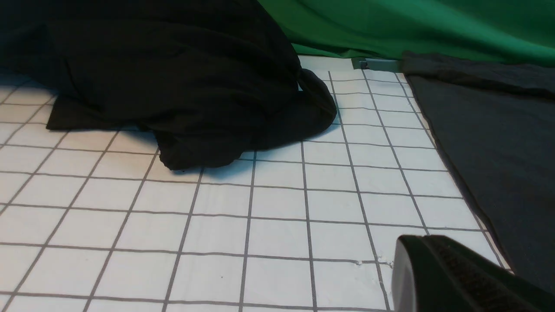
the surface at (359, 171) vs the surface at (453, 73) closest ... surface at (359, 171)
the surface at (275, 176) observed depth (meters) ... 0.371
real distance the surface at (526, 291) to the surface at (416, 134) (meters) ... 0.381
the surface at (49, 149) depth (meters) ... 0.388
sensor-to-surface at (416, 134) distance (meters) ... 0.450
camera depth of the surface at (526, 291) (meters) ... 0.088
